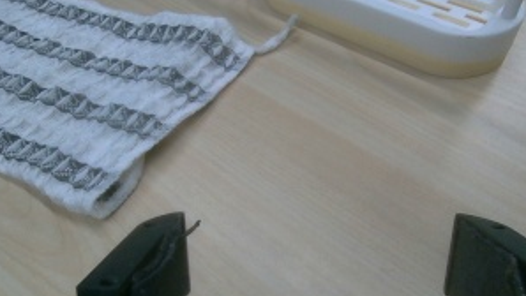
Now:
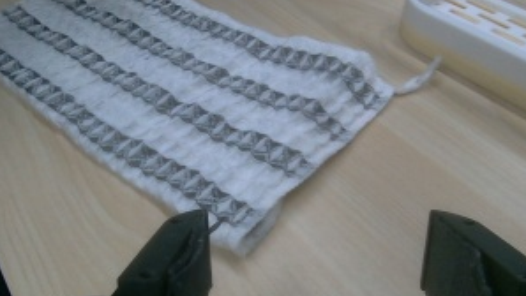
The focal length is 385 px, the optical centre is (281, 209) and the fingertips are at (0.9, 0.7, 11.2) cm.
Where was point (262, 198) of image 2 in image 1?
[116, 162]
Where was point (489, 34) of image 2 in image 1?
out of view
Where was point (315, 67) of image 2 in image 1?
[175, 38]
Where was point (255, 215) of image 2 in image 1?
[109, 178]
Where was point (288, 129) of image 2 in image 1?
[145, 97]
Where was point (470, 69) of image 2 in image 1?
[325, 21]
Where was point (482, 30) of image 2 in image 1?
out of view
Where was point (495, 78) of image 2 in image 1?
[346, 26]
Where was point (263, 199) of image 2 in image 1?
[118, 163]
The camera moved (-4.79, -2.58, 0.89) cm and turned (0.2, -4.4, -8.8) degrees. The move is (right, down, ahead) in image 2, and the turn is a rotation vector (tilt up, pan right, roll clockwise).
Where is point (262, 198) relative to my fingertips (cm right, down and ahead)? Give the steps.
Match in image 1: (116, 162)
Lens distortion: small
Corrected for the turn = (116, 162) rotated by (-0.2, 4.4, 8.8) degrees = (159, 143)
Parallax in x = 159 - 262 = -103 px
Pixels from centre = 159 - 281 = -122 px
Depth = (focal length * move right - pixels from centre * move ahead) / parallax = (385 * (-4.79) - (-122) * 0.89) / (-103) = (-1844.15 - (-108.58)) / (-103) = -1735.57 / (-103) = 16.9 cm
Right of the camera = (x - centre x) * depth / focal length = (262 - 281) * 16.9 / 385 = -0.8 cm
Down from the camera = (y - centre y) * depth / focal length = (198 - 209) * 16.9 / 385 = -0.5 cm
From the fingertips = (right, down, depth) - fingertips = (-0.8, -0.5, 16.9) - (0.9, 0.7, 11.2) = (-1.7, -1.2, 5.7) cm
Between the fingers? no
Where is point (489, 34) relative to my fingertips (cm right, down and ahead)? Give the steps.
Match in image 1: out of view, so can't triangulate
Depth: about 21.1 cm
Right of the camera = (x - centre x) * depth / focal length = (489 - 281) * 21.1 / 385 = 11.4 cm
Down from the camera = (y - centre y) * depth / focal length = (34 - 209) * 21.1 / 385 = -9.6 cm
From the fingertips = (right, down, depth) - fingertips = (11.4, -9.6, 21.1) - (0.9, 0.7, 11.2) = (10.5, -10.3, 9.9) cm
Between the fingers? no
